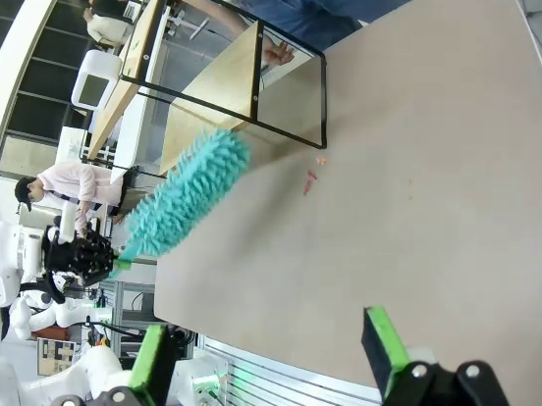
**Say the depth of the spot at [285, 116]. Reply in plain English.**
Roughly 72.6 centimeters from the viewpoint.

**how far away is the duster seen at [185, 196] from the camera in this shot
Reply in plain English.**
Maybe 57.9 centimeters.

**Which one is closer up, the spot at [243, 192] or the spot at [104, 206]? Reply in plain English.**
Closer: the spot at [243, 192]

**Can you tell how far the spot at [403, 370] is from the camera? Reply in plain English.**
It's roughly 9.6 centimeters from the lens.

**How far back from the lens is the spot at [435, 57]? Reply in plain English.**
Somewhere near 45.0 centimeters.

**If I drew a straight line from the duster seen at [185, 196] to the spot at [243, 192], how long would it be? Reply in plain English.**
I get 24.6 centimeters.

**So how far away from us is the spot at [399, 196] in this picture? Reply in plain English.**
The depth is 47.2 centimeters.

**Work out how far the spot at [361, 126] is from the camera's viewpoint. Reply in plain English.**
I'd estimate 55.1 centimeters.

